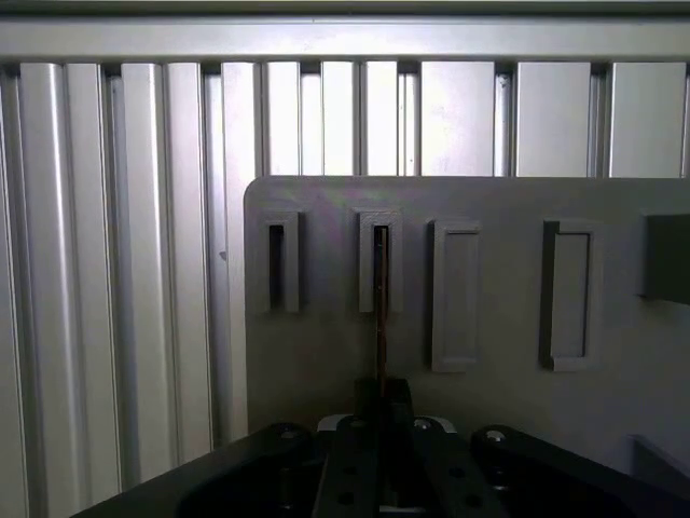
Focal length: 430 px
Query: distance from camera to the point at 563,146?
A: 0.173 metres
B: 0.266 metres
C: 0.409 metres
Result: A
Query: Can you tell how far the grey fixture tray @ 314,368 is from the camera?
A: 0.170 metres
B: 0.270 metres
C: 0.107 metres
Result: A
Query: how far is it the grey fixture tray @ 314,368 to the point at 541,40
A: 0.261 metres
B: 0.161 metres
C: 0.687 metres
D: 0.423 metres
Result: B
Query: How far does the point at 53,334 lie from the point of view of this shot?
A: 1.522 metres
B: 0.360 metres
C: 0.740 metres
D: 0.175 metres
Result: D
Query: the depth at the point at 471,261?
A: 0.055 metres
B: 0.161 metres
C: 0.032 metres
D: 0.094 metres
Result: B
Query: The point at 333,342: less than 0.071 metres from camera?
A: No
B: Yes
Result: A
Query: Depth estimate for the point at 541,40, please.
A: 0.353 metres
B: 0.171 metres
Result: B
Query: From where this photo was taken, how far away is the point at 283,86?
A: 0.369 metres
B: 0.037 metres
C: 0.079 metres
D: 0.171 metres
Result: D
